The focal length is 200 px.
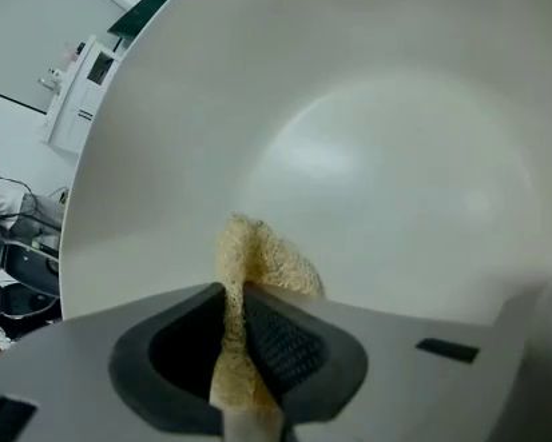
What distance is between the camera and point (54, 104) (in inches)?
38.77

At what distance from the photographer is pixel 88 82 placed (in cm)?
95.7

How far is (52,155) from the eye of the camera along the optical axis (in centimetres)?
116.1

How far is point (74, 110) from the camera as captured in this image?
0.96 m

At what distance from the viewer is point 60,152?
48.14 inches
